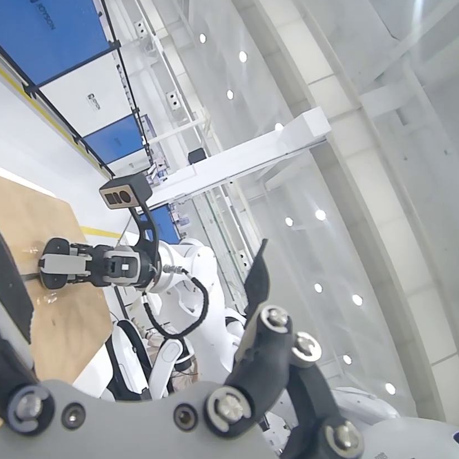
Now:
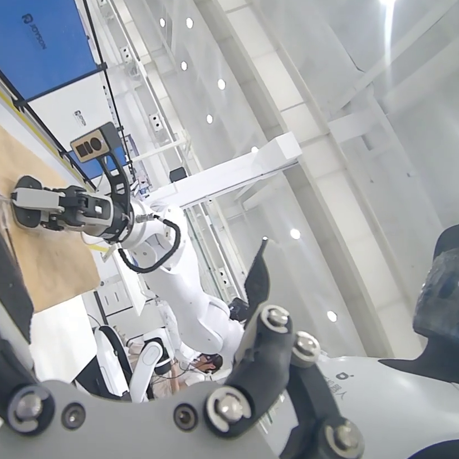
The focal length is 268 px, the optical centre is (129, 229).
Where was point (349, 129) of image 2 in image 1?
[382, 103]
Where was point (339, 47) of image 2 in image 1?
[372, 13]
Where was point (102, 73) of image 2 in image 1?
[115, 51]
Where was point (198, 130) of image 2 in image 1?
[217, 107]
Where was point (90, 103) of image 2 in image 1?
[104, 84]
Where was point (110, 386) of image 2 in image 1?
[129, 384]
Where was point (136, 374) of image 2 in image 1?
[156, 370]
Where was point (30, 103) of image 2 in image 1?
[42, 88]
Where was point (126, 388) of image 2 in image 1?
[146, 385]
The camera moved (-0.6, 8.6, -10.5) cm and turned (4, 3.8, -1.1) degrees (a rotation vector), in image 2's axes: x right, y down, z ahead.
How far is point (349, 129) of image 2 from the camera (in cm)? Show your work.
In image 1: (382, 103)
Lens distortion: too large to triangulate
Depth: about 402.2 cm
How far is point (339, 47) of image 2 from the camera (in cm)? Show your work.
In image 1: (372, 13)
Lens distortion: too large to triangulate
Depth: about 364.0 cm
